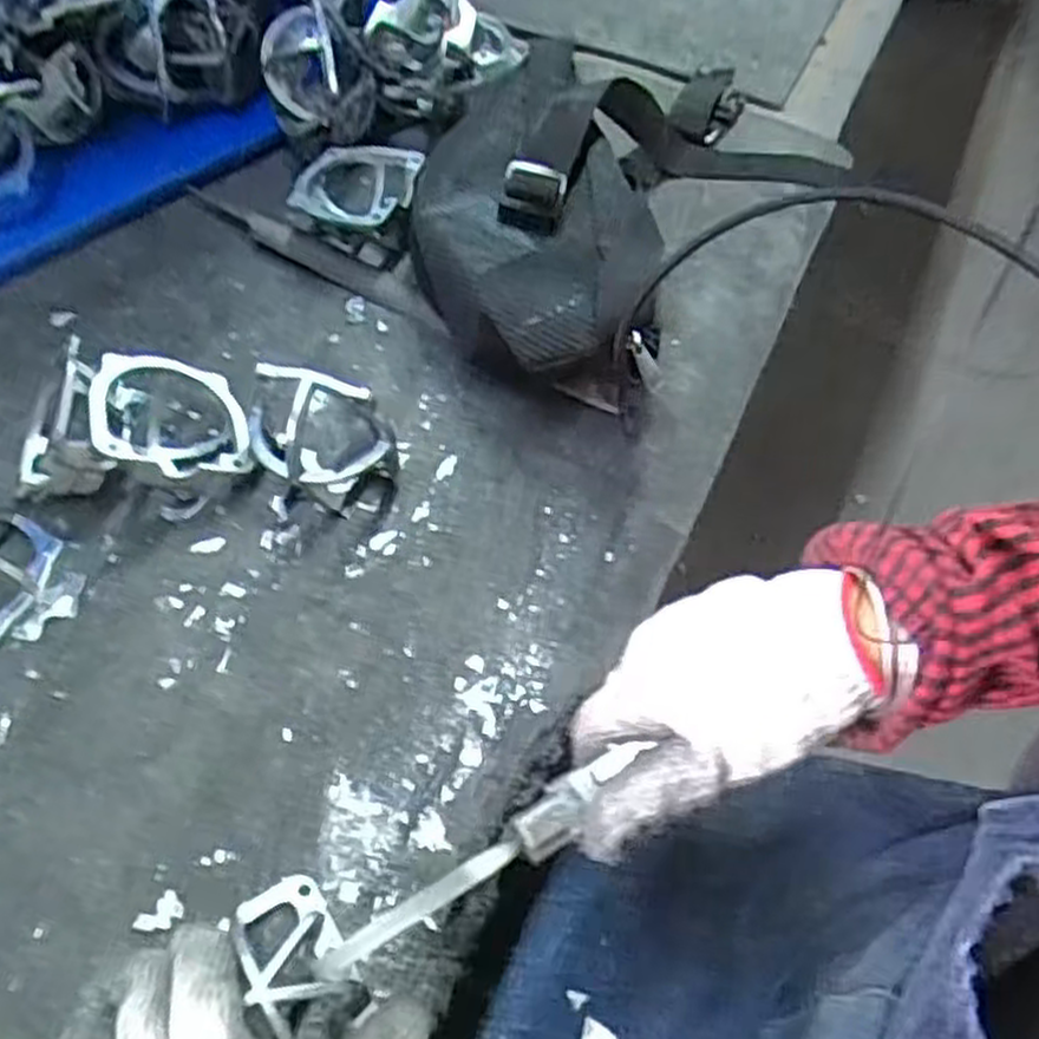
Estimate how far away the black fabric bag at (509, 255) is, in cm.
61.7
